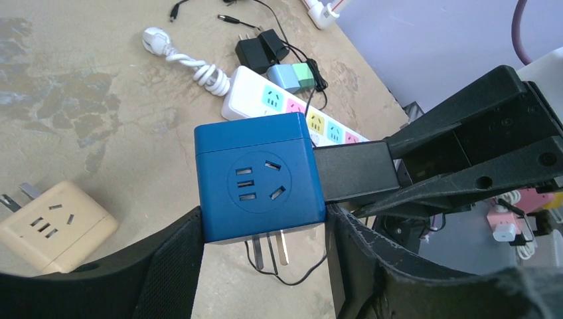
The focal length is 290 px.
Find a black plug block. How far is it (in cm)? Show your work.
Location: (249, 50)
Opposite edges: (243, 39), (262, 73)
Size in pixels = √((262 − 243)² + (73 − 39)²) = 39 px
Actual size ≈ 5.7 cm
Depth = focal length × actual size / size in pixels = 290 × 5.7 / 39 = 42.4 cm
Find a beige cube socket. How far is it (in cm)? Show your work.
Location: (61, 226)
Opposite edges: (31, 202), (84, 258)
Size in pixels = √((84 − 31)² + (258 − 202)²) = 77 px
Actual size ≈ 5.6 cm
Depth = focal length × actual size / size in pixels = 290 × 5.6 / 77 = 21.1 cm
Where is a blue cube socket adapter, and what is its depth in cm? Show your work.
Location: (261, 192)
Opposite edges: (199, 186), (316, 170)
Size in pixels = √((316 − 199)² + (186 − 170)²) = 118 px
Actual size ≈ 5.8 cm
Depth = focal length × actual size / size in pixels = 290 × 5.8 / 118 = 14.3 cm
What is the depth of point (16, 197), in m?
0.244
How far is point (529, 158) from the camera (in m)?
0.154
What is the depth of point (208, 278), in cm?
31.8
